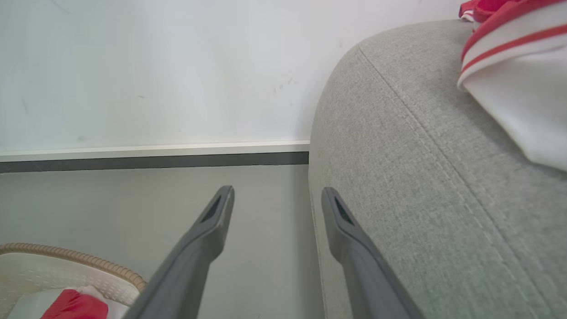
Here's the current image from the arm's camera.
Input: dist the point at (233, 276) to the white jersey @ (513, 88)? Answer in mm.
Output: 406 mm
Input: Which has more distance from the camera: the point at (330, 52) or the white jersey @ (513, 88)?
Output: the point at (330, 52)
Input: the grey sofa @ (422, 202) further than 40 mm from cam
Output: yes
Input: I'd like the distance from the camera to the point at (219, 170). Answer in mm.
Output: 559 mm
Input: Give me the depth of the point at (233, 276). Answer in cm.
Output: 36.7 cm
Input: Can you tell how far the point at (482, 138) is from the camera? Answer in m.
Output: 0.109 m
